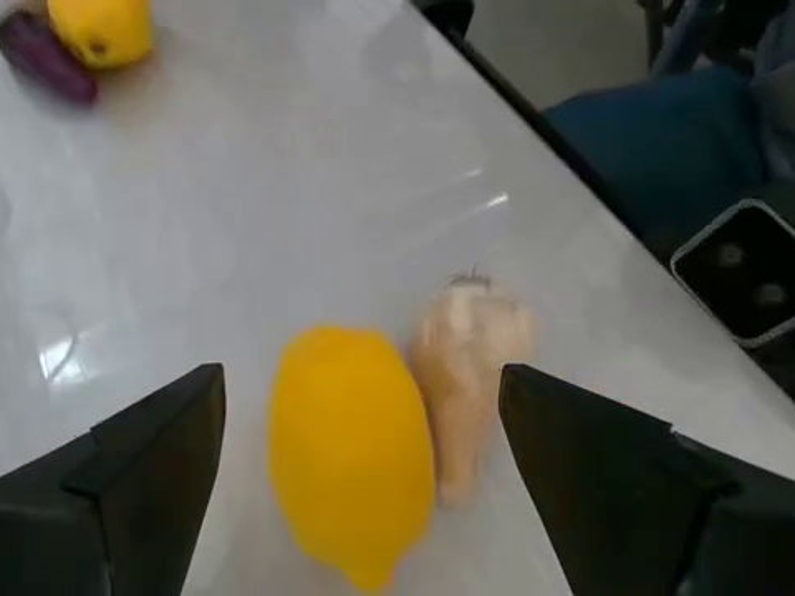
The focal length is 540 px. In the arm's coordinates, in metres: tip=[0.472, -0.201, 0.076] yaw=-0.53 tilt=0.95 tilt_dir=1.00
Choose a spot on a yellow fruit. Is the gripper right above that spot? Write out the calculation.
Yellow fruit: pixel (350, 451)
Going straight down, the gripper lands at: (357, 432)
Offset right in the picture ≈ -0.002 m
Offset up in the picture ≈ -0.003 m
Picture right, in the arm's axes = (cos(yaw), sin(yaw)) = (cos(-0.53), sin(-0.53)) = (0.863, -0.506)
Picture up, in the arm's axes = (-sin(yaw), cos(yaw)) = (0.506, 0.863)
Move = offset right · picture right + offset up · picture up = -0.002 · (0.863, -0.506) + (-0.003) · (0.506, 0.863) = (-0.003, -0.002) m
New position = tip + move = (0.472, -0.201) + (-0.003, -0.002) = (0.469, -0.203) m
Length of the move = √((-0.003)² + (-0.002)²) = 0.004 m
Lined up (within 0.02 m)? 0.004 < 0.02, so yes
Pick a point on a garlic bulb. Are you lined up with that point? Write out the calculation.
Garlic bulb: pixel (467, 379)
Going straight down, the gripper lands at: (357, 432)
Offset right in the picture ≈ 0.033 m
Offset up in the picture ≈ 0.021 m
Picture right, in the arm's axes = (cos(yaw), sin(yaw)) = (cos(-0.53), sin(-0.53)) = (0.863, -0.506)
Picture up, in the arm's axes = (-sin(yaw), cos(yaw)) = (0.506, 0.863)
Move = offset right · picture right + offset up · picture up = 0.033 · (0.863, -0.506) + 0.021 · (0.506, 0.863) = (0.039, 0.001) m
New position = tip + move = (0.472, -0.201) + (0.039, 0.001) = (0.511, -0.200) m
Length of the move = √(0.039² + 0.001²) = 0.039 m
Lined up (within 0.02 m)? 0.039 ≥ 0.02, so no
